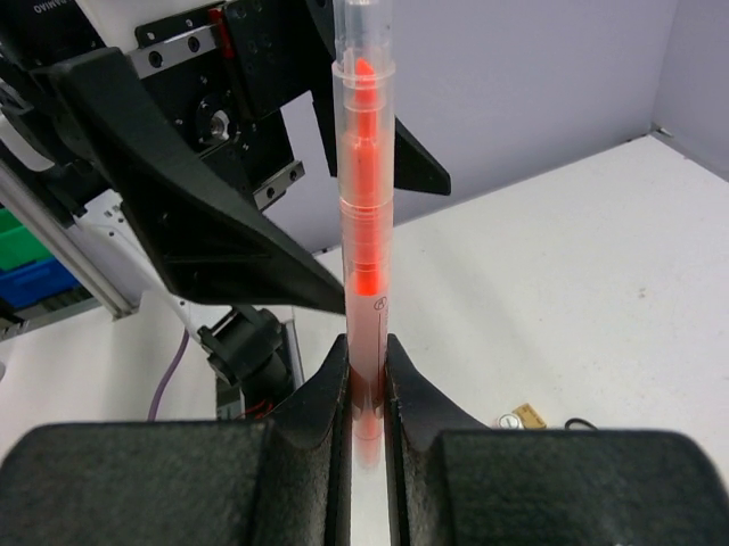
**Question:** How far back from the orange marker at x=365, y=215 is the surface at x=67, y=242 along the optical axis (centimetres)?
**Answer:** 60.3

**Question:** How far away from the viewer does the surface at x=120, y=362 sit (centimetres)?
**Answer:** 70.8

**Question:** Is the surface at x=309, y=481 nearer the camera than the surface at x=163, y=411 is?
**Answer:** yes

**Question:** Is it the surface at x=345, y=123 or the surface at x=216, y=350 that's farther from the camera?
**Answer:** surface at x=216, y=350

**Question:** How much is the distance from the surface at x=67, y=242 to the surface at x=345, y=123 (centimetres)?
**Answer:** 76.9

